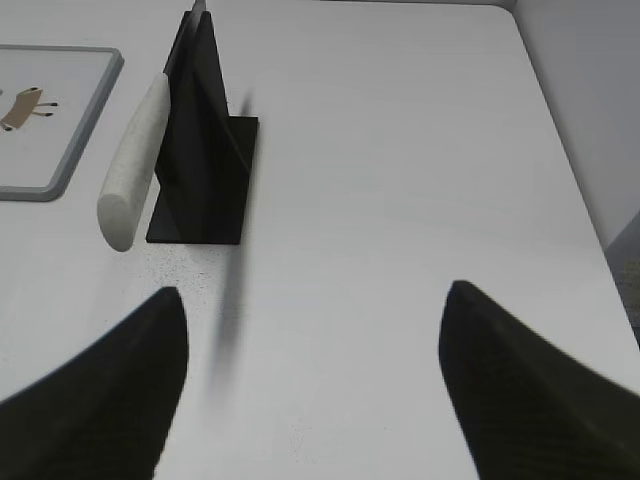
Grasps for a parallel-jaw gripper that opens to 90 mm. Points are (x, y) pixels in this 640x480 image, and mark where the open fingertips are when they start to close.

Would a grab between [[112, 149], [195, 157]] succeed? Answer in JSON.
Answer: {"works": true}

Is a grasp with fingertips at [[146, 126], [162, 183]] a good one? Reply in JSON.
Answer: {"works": false, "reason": "too_narrow"}

